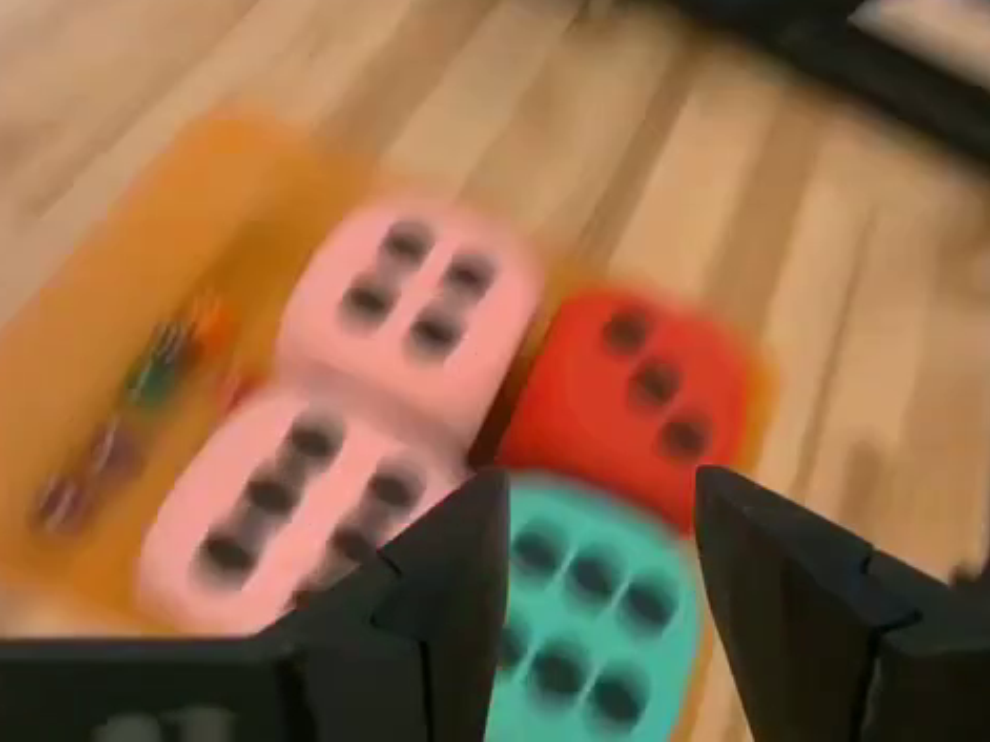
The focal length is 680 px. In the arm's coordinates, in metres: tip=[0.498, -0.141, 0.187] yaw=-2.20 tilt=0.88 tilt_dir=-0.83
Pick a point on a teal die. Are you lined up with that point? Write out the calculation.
Teal die: at (597, 650)
Where the gripper would land, going straight down: (470, 642)
Error right in the image ≈ 0.028 m
Error up in the image ≈ -0.012 m
Image right, in the arm's axes = (cos(yaw), sin(yaw)) = (cos(-2.20), sin(-2.20)) = (-0.589, -0.808)
Image up, in the arm's axes = (-sin(yaw), cos(yaw)) = (0.808, -0.589)
Move = error right * image right + error up * image up = 0.028 * (-0.589, -0.808) + (-0.012) * (0.808, -0.589) = (-0.026, -0.016) m
New position = tip + move = (0.498, -0.141) + (-0.026, -0.016) = (0.472, -0.157) m
Distance to move = sqrt((-0.026)^2 + (-0.016)^2) = 0.031 m
Lined up (within 0.02 m)? 0.031 >= 0.02, so no
